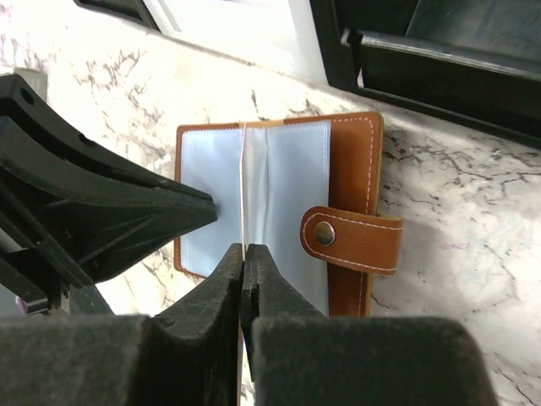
Moving the card holder @ [361, 251] the least distance sideways to touch a side border, which border, left or right, would it touch? -> right
After flipping this image so top swaps with bottom, is the card holder @ [361, 251] on the right or left? -> right
